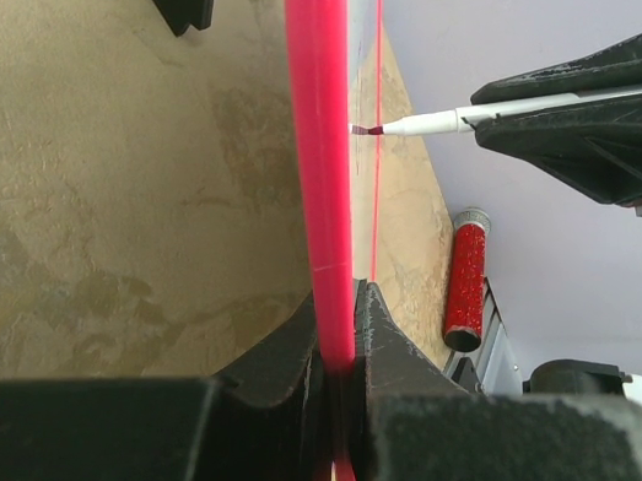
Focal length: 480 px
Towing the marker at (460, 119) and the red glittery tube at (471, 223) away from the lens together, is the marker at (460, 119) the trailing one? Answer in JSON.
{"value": "yes"}

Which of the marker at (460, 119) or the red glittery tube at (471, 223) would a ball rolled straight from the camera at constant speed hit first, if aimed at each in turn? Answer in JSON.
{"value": "the marker"}

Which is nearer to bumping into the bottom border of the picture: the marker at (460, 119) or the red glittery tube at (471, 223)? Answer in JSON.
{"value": "the red glittery tube"}

